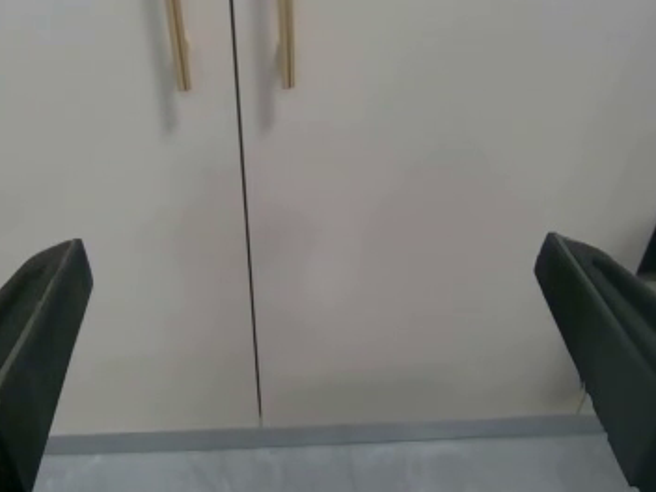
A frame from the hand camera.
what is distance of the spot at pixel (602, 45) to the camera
about 20.0in
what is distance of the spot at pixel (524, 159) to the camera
about 22.1in
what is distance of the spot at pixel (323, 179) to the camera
about 21.7in
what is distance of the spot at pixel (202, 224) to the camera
about 22.3in
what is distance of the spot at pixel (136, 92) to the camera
about 19.1in
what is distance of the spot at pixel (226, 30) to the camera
about 18.4in
